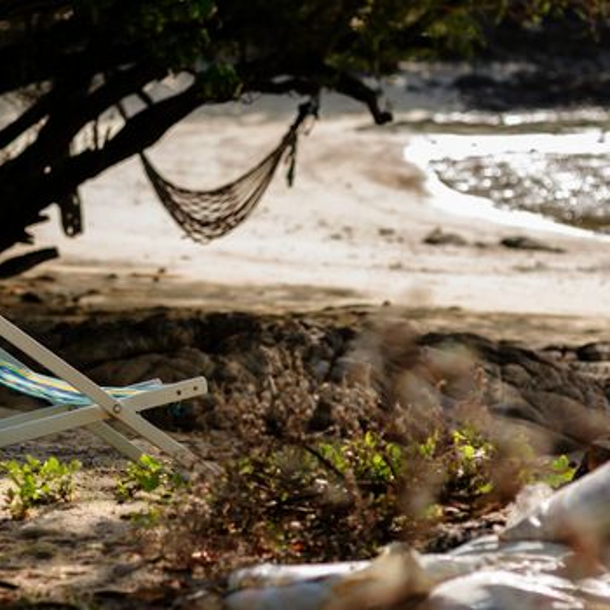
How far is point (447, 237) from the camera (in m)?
27.55
